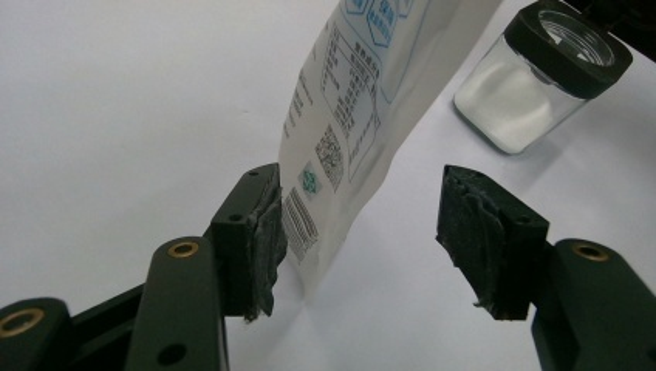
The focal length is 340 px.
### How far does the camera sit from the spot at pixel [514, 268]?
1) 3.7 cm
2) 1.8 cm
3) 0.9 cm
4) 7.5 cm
4

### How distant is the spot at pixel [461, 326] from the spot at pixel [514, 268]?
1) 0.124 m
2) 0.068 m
1

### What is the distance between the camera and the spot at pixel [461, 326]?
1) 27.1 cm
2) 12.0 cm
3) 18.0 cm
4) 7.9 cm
3

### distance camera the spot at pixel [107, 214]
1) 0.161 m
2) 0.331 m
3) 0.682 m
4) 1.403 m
1

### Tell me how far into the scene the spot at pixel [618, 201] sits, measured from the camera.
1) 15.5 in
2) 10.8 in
2

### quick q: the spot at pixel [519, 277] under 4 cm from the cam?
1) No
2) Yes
1

